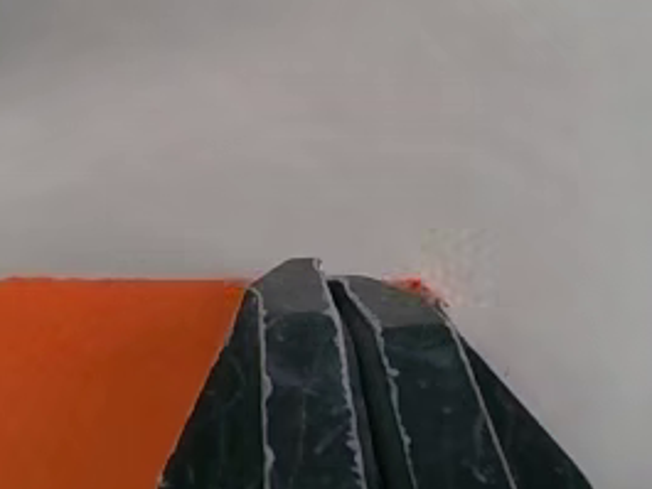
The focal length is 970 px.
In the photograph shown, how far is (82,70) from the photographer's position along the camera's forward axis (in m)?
0.125

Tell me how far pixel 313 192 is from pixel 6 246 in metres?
0.037

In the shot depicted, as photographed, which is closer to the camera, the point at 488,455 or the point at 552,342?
the point at 488,455

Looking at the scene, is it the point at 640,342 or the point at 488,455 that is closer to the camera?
the point at 488,455

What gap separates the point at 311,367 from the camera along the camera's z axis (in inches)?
2.88

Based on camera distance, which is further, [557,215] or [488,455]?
[557,215]

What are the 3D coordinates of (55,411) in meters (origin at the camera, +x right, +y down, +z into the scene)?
(-0.028, 0.017, 0.098)

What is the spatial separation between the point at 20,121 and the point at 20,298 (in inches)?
1.02

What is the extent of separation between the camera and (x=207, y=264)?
0.366ft

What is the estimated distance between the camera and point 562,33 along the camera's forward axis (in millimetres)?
138

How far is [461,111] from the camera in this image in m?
0.128

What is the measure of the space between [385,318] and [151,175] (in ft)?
0.156

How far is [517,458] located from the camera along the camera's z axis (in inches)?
2.70

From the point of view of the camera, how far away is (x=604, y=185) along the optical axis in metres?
0.124

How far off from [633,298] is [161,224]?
56mm

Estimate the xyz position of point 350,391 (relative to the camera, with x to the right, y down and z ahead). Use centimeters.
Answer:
(0.2, 1.1, 7.2)

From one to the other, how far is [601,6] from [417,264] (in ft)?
0.177

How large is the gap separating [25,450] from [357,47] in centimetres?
6.9

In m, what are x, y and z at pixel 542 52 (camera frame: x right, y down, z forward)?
(0.030, -0.027, 0.135)

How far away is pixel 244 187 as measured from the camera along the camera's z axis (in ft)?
0.387

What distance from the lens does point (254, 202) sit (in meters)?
0.117
